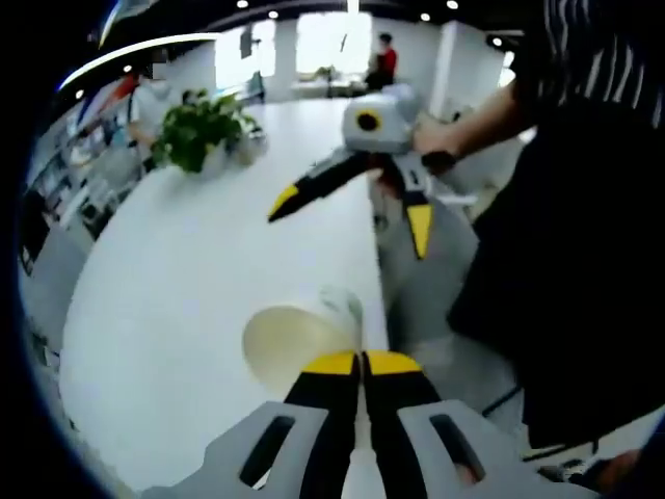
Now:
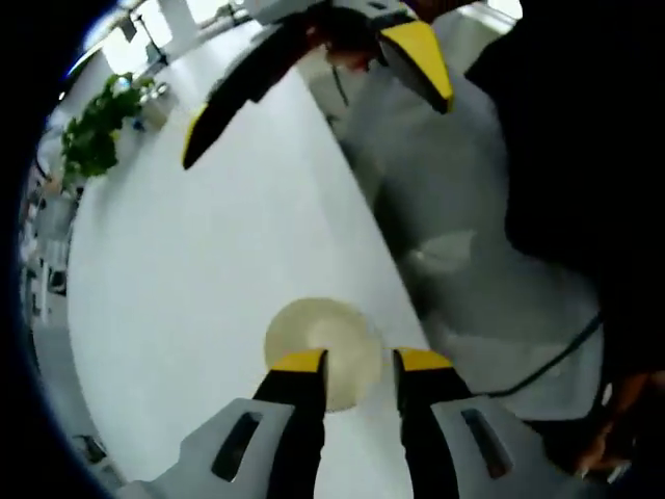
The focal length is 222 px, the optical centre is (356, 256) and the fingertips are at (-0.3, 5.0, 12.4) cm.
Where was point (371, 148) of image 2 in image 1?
[397, 260]
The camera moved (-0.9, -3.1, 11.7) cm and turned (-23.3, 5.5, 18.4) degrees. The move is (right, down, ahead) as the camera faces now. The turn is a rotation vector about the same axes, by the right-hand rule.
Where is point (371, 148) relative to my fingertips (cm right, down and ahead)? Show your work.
Match in image 1: (397, 260)
Lens distortion: small
Without the rotation = (397, 260) rotated by (23.3, -5.5, -18.4) degrees = (362, 156)
Parallax in x = 362 - 371 = -9 px, too small to triangulate
Depth by eye ≈ 26.6 cm
Right of the camera ≈ 2.0 cm
Down from the camera ≈ -14.1 cm
Offset = (right, down, depth) - fingertips = (2.0, -14.1, 26.6) - (-0.3, 5.0, 12.4) = (2.3, -19.1, 14.2) cm
Between the fingers? no
